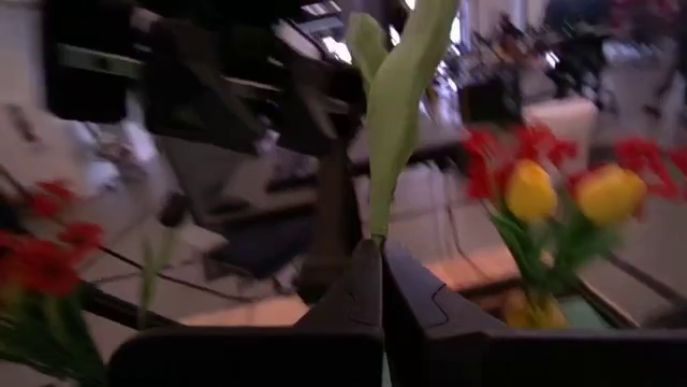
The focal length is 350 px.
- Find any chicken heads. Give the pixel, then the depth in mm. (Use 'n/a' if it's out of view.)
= n/a
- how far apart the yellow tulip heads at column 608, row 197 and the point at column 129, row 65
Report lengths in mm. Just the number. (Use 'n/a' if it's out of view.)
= 332
